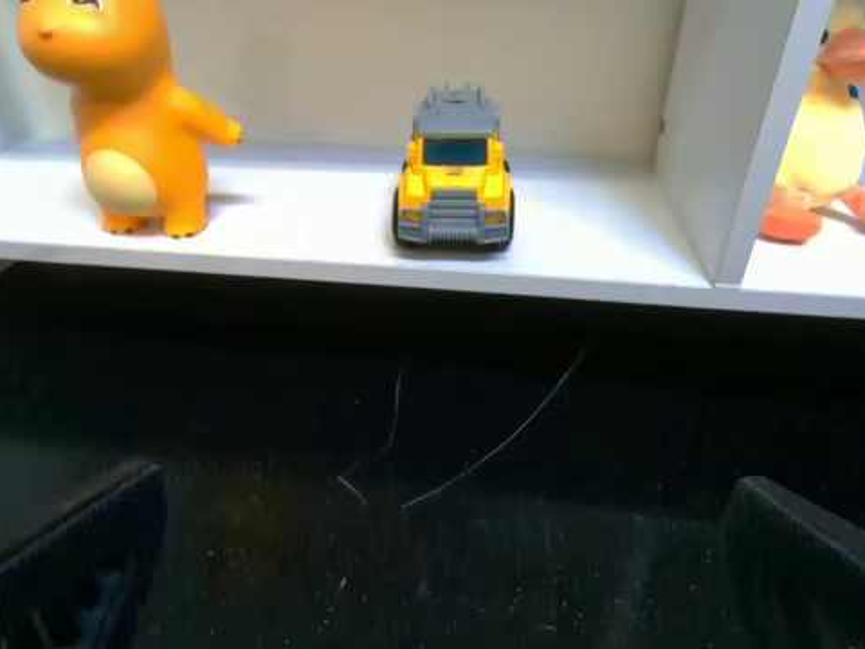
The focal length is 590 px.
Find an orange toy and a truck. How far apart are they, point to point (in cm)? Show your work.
Orange toy: pixel (130, 109), depth ≈ 29.0 cm
Truck: pixel (455, 172), depth ≈ 28.3 cm
Offset in the image plane ≈ 16.5 cm
Depth offset = 29.0 - 28.3 = 0.7 cm
Total distance = √(offset in the image plane² + depth offset²) = √(16.5² + 0.7²) = 16.5 cm
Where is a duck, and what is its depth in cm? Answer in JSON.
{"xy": [833, 127], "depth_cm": 31.6}
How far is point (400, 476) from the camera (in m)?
0.30
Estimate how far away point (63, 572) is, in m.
0.07
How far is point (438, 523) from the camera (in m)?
0.28
